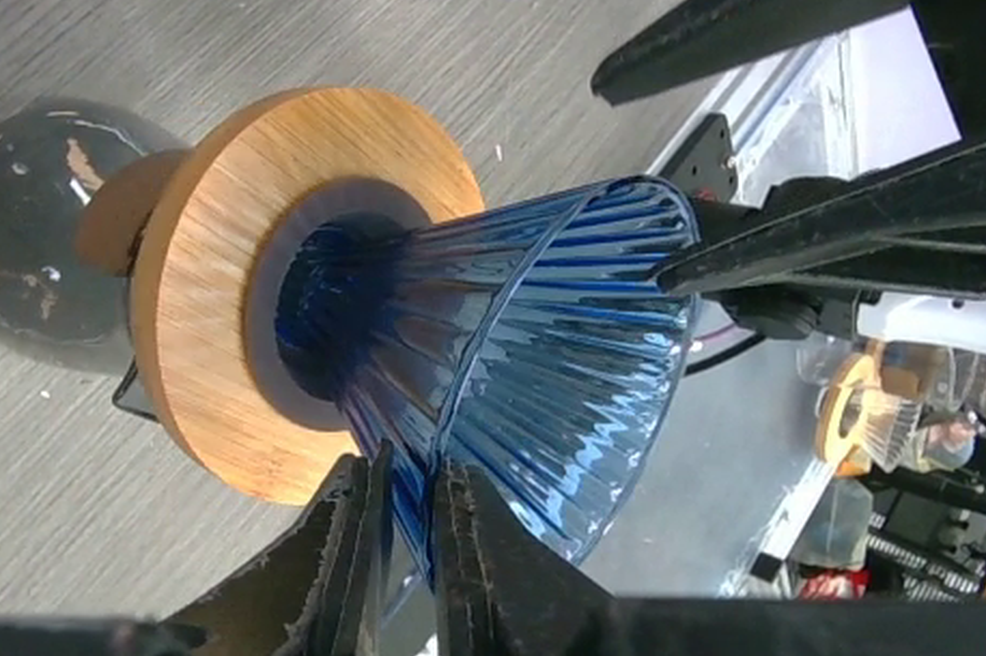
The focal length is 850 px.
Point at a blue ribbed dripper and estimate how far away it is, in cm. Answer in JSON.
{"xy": [545, 319], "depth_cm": 19.5}
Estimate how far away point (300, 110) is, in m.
0.18
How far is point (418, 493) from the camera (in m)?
0.14
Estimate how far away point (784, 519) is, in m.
0.91
